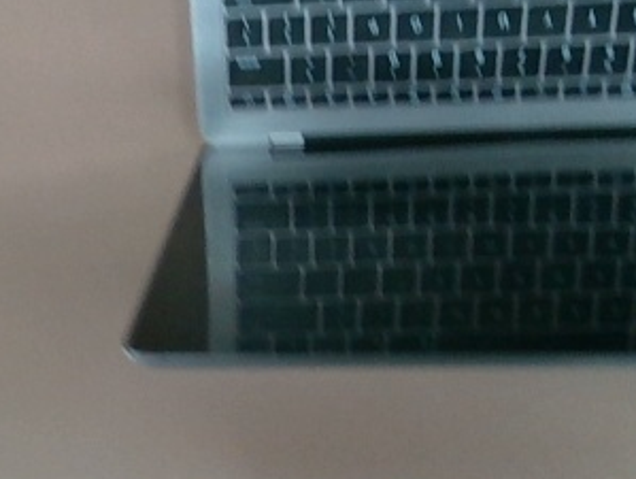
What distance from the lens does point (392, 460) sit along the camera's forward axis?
48.5 centimetres

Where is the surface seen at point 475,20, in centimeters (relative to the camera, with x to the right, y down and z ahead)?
(6.8, -9.8, 37.6)

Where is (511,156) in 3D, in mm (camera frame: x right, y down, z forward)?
(87, -39, 396)

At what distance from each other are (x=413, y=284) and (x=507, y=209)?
0.263 ft

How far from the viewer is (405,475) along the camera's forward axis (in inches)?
19.30

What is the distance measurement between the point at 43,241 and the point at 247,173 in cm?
12.7

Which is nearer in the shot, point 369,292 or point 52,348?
point 369,292

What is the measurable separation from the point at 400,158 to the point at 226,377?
15.8cm

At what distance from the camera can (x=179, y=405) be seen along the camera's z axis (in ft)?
1.526

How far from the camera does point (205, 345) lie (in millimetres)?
216

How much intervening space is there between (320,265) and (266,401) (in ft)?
0.678

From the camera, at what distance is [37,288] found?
43.0 cm

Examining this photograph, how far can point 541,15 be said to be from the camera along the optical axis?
376 mm

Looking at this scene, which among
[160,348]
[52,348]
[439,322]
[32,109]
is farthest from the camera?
[52,348]

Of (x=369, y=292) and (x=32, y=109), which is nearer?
(x=369, y=292)

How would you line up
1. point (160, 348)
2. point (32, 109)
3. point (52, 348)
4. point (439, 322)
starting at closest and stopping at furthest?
1. point (160, 348)
2. point (439, 322)
3. point (32, 109)
4. point (52, 348)

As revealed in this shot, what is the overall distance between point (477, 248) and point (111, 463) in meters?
0.285

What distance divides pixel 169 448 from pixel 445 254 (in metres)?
0.253

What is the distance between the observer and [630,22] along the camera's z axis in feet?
1.245

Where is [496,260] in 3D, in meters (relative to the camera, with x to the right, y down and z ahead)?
(0.059, 0.007, 0.291)

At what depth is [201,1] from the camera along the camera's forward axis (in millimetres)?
365

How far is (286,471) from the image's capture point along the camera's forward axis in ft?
1.598
